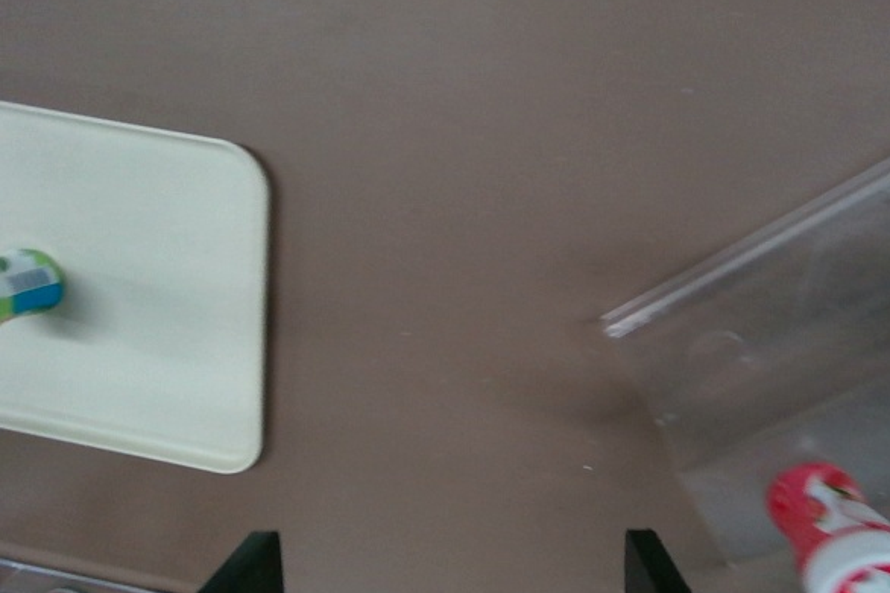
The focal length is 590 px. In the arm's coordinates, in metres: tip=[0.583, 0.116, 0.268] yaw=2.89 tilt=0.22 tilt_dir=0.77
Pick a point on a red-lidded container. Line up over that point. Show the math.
Red-lidded container: at (851, 552)
Where the gripper would land: (524, 287)
Offset right in the image ≈ 0.161 m
Offset up in the image ≈ -0.085 m
Image right, in the arm's axes = (cos(yaw), sin(yaw)) = (cos(2.89), sin(2.89)) = (-0.969, 0.249)
Image up, in the arm's axes = (-sin(yaw), cos(yaw)) = (-0.249, -0.969)
Move = offset right * image right + offset up * image up = 0.161 * (-0.969, 0.249) + (-0.085) * (-0.249, -0.969) = (-0.135, 0.122) m
Target = tip + move = (0.583, 0.116) + (-0.135, 0.122) = (0.448, 0.238) m
Distance to move = sqrt((-0.135)^2 + 0.122^2) = 0.182 m
Already lined up (within 0.02 m)? 0.182 >= 0.02, so no
